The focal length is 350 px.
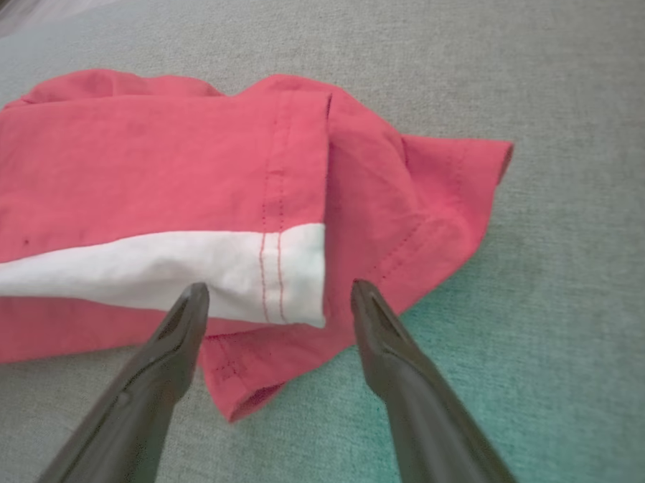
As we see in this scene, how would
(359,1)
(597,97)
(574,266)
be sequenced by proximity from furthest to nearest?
(359,1), (597,97), (574,266)

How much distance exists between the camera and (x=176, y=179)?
0.386 feet

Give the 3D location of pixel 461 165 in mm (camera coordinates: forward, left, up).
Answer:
(121, -44, 24)

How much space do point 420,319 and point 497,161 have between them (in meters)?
0.056

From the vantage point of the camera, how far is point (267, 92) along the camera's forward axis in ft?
0.485

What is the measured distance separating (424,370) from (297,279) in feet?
0.130

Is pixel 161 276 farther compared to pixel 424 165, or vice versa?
pixel 424 165

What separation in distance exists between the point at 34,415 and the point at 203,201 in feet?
0.448

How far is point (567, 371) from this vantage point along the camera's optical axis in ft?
0.378

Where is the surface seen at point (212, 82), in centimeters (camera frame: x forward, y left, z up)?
(21.0, 6.6, 9.5)

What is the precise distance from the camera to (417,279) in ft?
0.387

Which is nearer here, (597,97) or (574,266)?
(574,266)

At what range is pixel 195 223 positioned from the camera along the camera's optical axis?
0.353 ft

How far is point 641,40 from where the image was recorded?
170mm

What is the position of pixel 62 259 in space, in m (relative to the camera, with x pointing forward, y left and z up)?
(0.111, 0.090, -0.006)

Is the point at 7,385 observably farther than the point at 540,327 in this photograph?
Yes

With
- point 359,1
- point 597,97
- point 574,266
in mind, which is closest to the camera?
point 574,266

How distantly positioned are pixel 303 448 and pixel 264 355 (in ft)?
0.113

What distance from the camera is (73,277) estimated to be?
109 millimetres

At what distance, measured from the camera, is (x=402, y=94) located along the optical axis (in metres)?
0.176

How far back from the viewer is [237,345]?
0.399ft

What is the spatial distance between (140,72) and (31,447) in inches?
9.23

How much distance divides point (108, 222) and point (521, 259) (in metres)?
0.145
